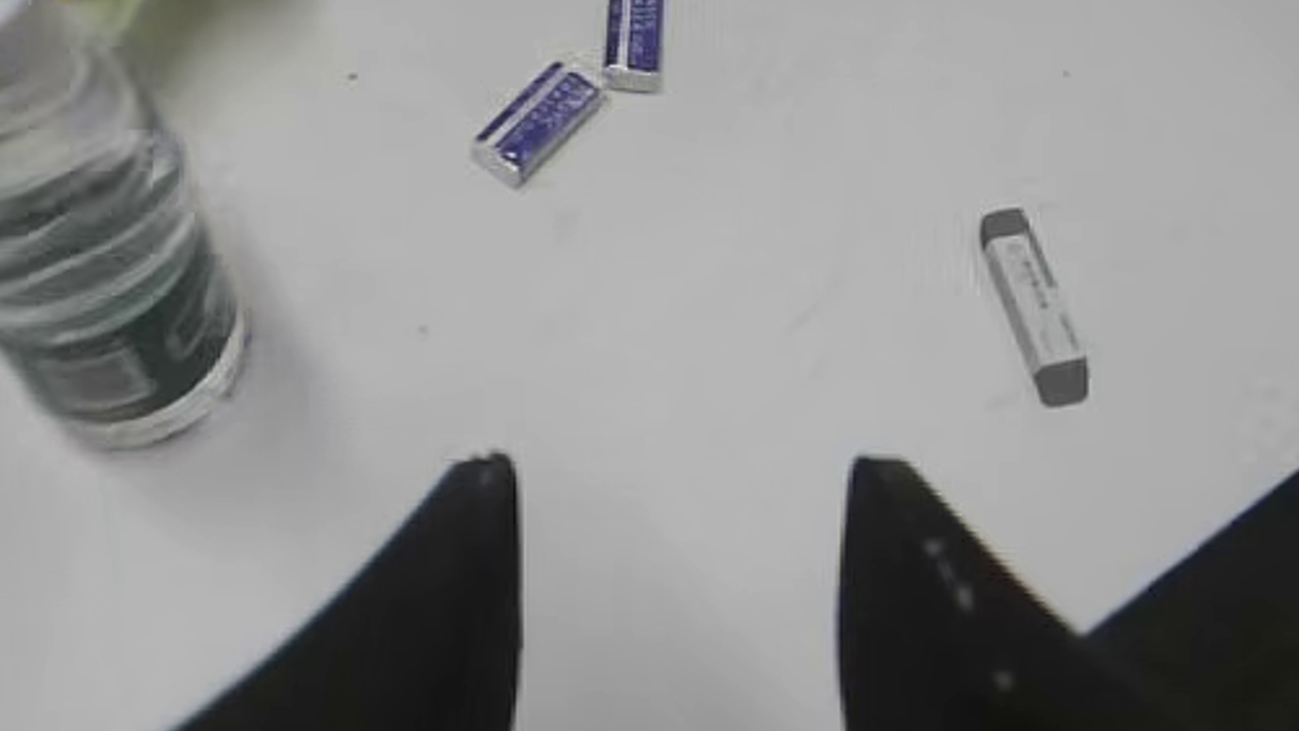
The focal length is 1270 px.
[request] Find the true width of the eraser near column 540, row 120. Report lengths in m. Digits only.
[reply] 0.02
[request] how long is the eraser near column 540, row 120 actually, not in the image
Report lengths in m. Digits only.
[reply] 0.05
